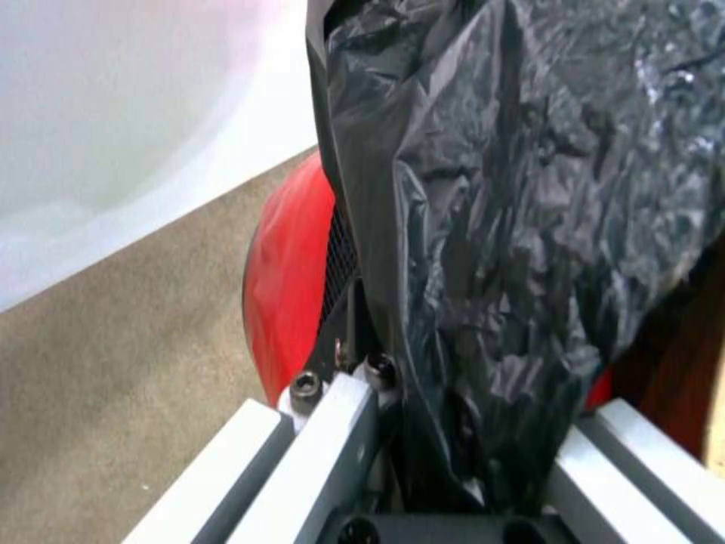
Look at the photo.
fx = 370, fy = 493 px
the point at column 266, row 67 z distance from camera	42.1 centimeters
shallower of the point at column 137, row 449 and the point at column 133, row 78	the point at column 133, row 78
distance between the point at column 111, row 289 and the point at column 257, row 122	25.4 centimeters
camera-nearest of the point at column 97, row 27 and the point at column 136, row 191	the point at column 97, row 27
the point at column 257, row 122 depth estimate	51.4 centimeters
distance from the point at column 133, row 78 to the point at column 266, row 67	16.4 centimeters
